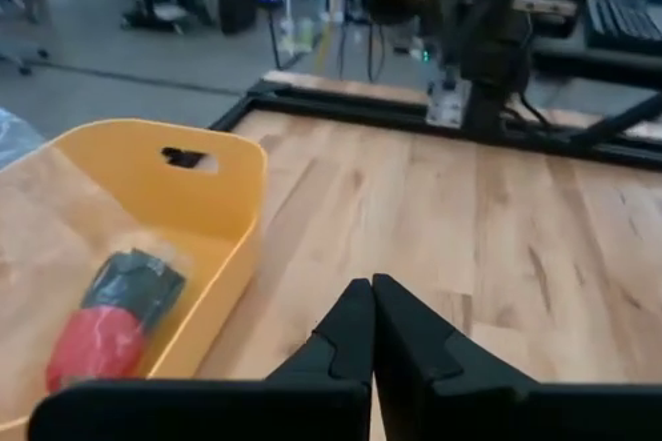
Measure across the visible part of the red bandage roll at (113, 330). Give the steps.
Real size ≈ 5.5 cm
Endpoints: (78, 309), (144, 349)
Apparent size = √((144 − 78)² + (349 − 309)²) = 77 px
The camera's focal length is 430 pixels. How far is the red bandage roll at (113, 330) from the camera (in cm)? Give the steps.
Distance from the camera = focal length × real size / apparent size = 430 × 5.5 / 77 = 30.7 cm
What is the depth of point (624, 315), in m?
0.403
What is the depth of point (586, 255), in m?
0.468
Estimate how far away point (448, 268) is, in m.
0.448
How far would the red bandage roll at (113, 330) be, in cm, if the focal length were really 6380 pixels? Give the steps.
Distance from the camera = focal length × real size / apparent size = 6380 × 5.5 / 77 = 455.7 cm
